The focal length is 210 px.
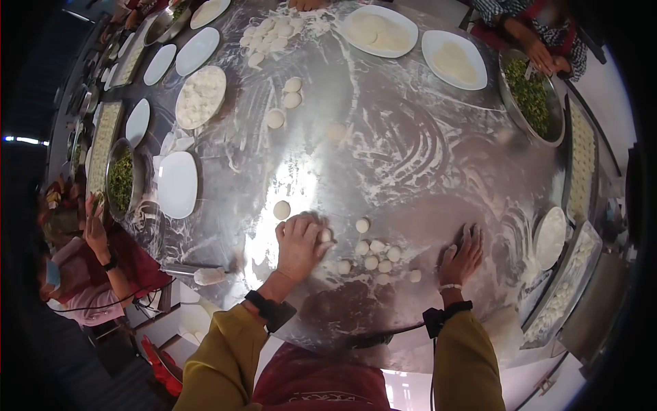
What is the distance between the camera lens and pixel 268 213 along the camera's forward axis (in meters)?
0.451

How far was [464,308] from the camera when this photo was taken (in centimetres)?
29.9

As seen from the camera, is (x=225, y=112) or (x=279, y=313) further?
(x=225, y=112)

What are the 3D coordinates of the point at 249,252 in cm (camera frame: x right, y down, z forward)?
(-17.3, 13.0, 46.2)

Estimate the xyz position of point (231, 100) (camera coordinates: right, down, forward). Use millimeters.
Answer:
(-230, -243, 456)

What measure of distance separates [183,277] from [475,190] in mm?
821

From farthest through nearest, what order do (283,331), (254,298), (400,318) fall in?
(283,331) → (400,318) → (254,298)

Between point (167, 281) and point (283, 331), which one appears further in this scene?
point (167, 281)

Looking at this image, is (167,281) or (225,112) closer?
(225,112)

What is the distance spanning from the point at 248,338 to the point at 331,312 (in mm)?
230

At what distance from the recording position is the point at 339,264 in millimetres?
423

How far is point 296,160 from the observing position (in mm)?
440

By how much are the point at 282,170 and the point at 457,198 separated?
1.272ft

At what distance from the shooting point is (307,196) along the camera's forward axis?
438 mm

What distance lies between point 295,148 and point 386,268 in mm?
318

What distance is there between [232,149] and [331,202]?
0.264m

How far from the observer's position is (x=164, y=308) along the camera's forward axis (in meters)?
0.794

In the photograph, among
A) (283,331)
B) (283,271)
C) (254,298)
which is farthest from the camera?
(283,331)

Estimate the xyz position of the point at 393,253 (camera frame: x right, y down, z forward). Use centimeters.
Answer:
(14.5, 11.6, 40.3)

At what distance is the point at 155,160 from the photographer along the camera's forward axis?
19.85 inches

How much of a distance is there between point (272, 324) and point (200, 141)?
47.4cm

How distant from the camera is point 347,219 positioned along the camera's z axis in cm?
42.7

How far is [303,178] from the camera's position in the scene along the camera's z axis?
43.8 centimetres
